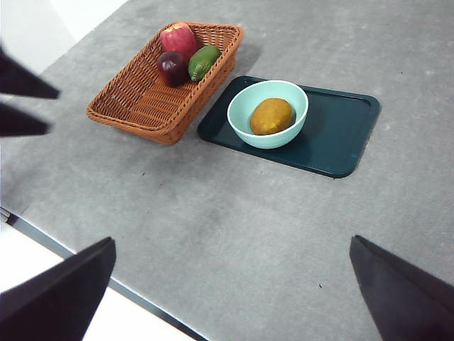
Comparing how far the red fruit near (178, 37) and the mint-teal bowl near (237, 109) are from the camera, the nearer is the mint-teal bowl.
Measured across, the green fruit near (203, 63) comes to 4.1 centimeters.
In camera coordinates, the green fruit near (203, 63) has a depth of 57.9 centimeters.
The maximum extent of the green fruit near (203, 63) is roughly 7.4 centimeters.
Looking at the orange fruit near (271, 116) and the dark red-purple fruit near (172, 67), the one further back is the dark red-purple fruit.
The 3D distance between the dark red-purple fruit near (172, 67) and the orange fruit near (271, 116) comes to 23.0 centimeters.
